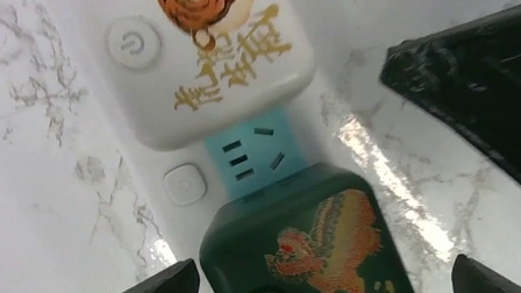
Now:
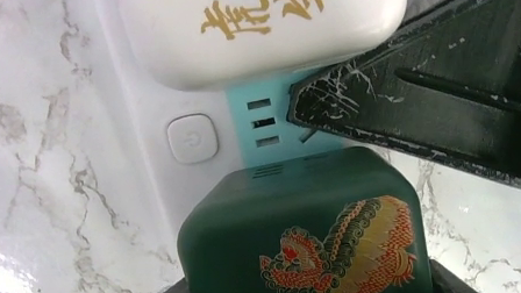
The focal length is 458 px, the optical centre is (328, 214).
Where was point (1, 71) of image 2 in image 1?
[90, 132]
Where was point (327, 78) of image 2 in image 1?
moved
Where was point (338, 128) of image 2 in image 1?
moved
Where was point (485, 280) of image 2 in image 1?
out of view
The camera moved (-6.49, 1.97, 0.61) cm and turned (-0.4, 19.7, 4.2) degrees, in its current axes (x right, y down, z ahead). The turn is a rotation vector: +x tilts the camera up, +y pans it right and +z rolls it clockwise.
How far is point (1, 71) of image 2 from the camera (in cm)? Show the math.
Same point in image 1: (90, 132)
Lens distortion: too large to triangulate
Depth by eye ≈ 15.0 cm
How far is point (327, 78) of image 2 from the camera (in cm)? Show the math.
Same point in image 1: it moved, so can't triangulate
Depth by eye ≈ 14.5 cm
